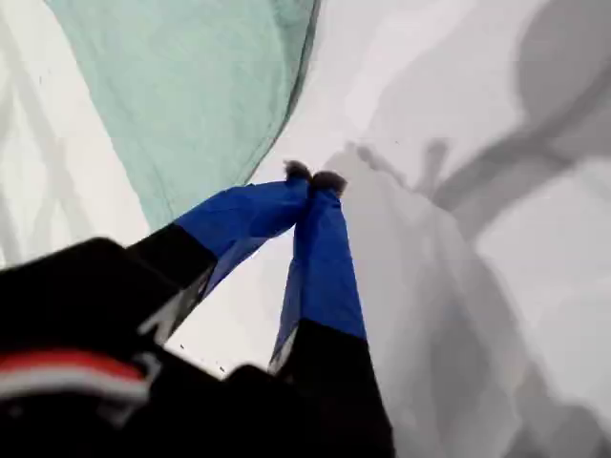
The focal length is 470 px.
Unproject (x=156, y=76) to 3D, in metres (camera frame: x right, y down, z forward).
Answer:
(-0.087, -0.091, 0.280)

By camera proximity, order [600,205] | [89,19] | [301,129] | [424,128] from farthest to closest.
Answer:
1. [89,19]
2. [301,129]
3. [424,128]
4. [600,205]

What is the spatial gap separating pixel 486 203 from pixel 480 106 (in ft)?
0.115

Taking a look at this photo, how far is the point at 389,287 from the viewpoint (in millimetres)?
200

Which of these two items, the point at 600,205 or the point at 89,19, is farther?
the point at 89,19

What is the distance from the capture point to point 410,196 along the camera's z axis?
190mm

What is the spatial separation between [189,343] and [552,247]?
0.702 feet

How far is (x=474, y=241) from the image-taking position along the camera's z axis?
0.576 feet

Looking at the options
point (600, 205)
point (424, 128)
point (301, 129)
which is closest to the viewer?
point (600, 205)

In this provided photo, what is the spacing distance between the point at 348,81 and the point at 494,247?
0.302 ft

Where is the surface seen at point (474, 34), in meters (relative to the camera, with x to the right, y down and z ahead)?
(0.062, -0.070, 0.169)

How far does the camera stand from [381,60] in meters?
0.192

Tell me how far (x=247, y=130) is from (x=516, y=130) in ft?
0.423

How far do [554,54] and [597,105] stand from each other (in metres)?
0.022

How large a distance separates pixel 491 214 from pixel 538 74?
0.161ft

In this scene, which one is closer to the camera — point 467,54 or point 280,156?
point 467,54

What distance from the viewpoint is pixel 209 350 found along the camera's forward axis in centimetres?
28.1

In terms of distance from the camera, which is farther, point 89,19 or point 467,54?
point 89,19

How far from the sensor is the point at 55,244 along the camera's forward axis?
395 mm

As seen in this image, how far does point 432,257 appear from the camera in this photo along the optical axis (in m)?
0.186

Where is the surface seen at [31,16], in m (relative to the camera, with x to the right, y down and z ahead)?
(-0.214, -0.169, 0.374)

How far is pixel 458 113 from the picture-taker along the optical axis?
0.175 m

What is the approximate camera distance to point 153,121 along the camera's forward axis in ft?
0.948
